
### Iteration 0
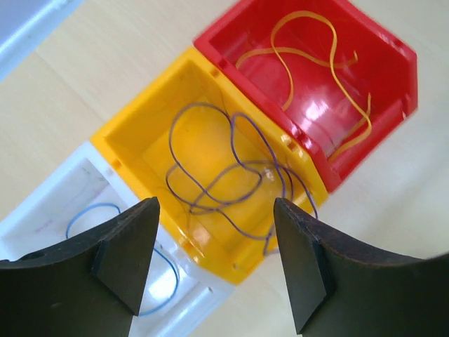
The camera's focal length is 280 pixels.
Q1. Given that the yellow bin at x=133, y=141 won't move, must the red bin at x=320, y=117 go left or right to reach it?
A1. left


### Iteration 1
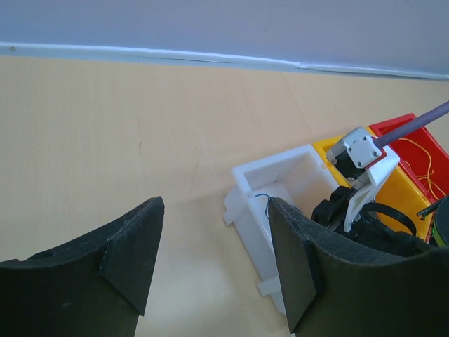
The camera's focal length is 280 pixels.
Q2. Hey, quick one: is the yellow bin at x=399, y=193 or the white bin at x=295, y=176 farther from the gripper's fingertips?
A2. yellow bin

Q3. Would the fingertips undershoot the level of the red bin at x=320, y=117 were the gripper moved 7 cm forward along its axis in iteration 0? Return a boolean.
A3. True

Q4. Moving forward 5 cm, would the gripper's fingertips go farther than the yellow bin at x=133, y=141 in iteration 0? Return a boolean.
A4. False

